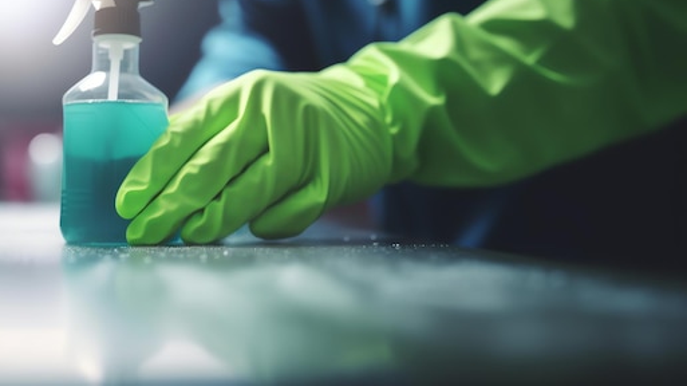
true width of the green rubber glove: 10.6 centimeters
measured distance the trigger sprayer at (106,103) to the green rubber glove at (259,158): 10.4 centimeters
